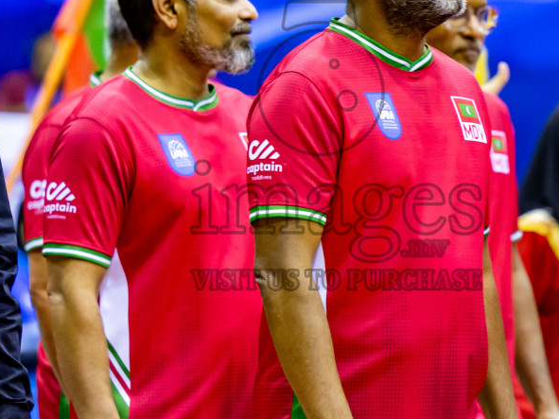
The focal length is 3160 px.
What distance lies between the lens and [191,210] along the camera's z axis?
28.1 ft

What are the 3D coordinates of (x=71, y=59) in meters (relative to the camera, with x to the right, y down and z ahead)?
(-0.91, -0.66, 13.88)

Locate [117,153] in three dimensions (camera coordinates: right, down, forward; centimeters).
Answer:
(-44, -15, 854)

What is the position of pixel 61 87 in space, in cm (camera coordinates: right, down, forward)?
(-118, -66, 1706)

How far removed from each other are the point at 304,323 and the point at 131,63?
180 inches

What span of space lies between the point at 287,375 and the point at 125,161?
1976 millimetres

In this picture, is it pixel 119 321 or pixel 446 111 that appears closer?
pixel 446 111

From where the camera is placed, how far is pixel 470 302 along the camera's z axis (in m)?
7.07

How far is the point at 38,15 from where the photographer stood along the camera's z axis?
1845 centimetres

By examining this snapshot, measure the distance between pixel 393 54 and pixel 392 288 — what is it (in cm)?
66

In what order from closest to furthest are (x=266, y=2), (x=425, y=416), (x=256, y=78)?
(x=425, y=416) → (x=256, y=78) → (x=266, y=2)

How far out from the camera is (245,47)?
9.33m

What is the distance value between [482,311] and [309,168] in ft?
1.99

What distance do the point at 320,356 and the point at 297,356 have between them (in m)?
0.05

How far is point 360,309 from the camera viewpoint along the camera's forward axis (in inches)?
271

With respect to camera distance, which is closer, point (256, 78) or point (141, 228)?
point (141, 228)

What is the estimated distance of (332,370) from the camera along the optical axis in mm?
6628

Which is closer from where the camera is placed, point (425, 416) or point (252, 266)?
point (425, 416)

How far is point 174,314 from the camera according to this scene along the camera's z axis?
8459 mm

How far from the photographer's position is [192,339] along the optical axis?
27.7 ft

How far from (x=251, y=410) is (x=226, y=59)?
1384 mm

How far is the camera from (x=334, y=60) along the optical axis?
7.15 m

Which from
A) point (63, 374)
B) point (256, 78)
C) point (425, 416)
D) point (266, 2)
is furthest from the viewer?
point (266, 2)
